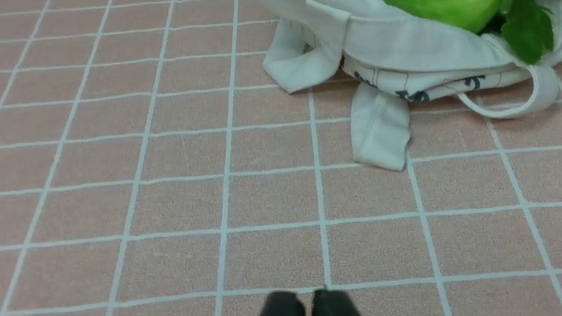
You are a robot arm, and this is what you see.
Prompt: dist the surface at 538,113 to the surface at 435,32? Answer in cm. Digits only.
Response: 8.5

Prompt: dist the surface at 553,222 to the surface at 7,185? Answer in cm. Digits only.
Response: 26.8

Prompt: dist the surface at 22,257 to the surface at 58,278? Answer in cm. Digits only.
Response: 2.4

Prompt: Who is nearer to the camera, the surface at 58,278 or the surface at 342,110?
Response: surface at 58,278

